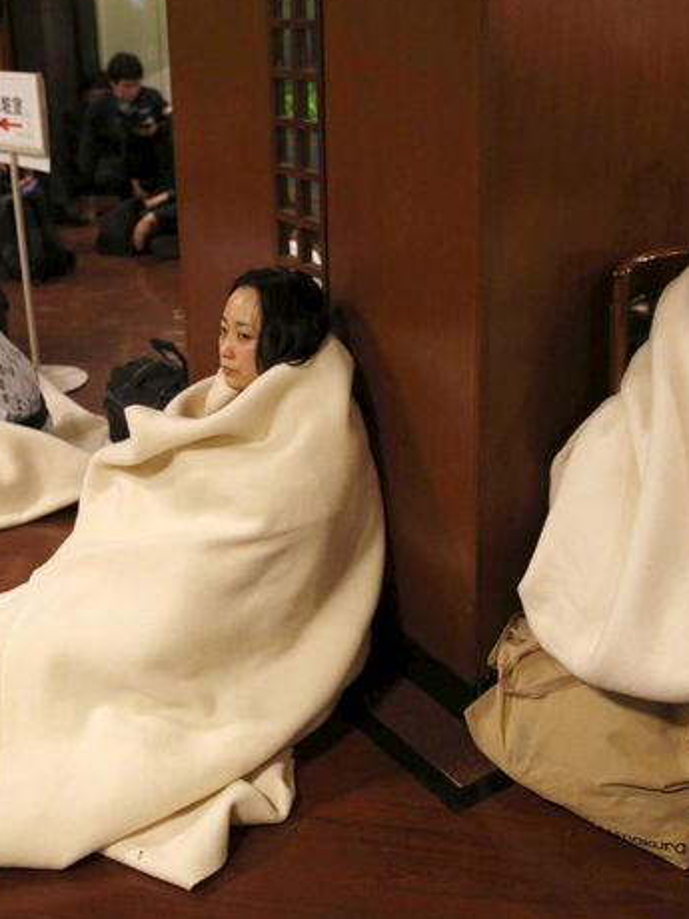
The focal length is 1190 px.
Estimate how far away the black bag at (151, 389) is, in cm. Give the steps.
Endpoints: (106, 419), (184, 355)
True size ≈ 30.4 cm
Size in pixels = √((184 − 106)² + (419 − 355)²) = 101 px
Distance from the camera = focal length × true size / size in pixels = 1190 × 30.4 / 101 = 358.2 cm
